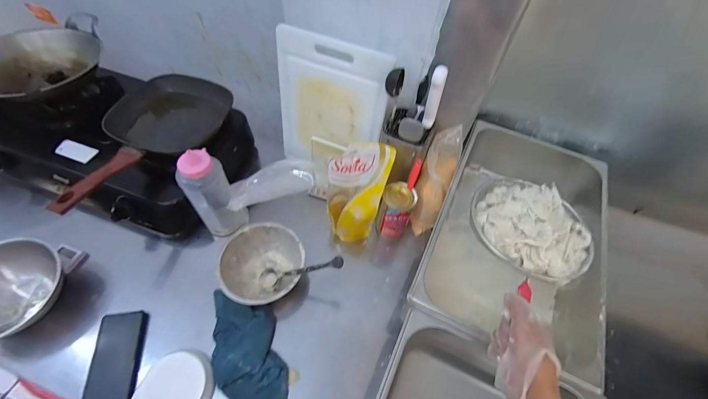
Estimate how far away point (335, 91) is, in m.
0.702
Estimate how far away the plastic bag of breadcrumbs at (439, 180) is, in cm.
71.8
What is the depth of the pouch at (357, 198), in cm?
68.7
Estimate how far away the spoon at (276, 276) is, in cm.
63.5
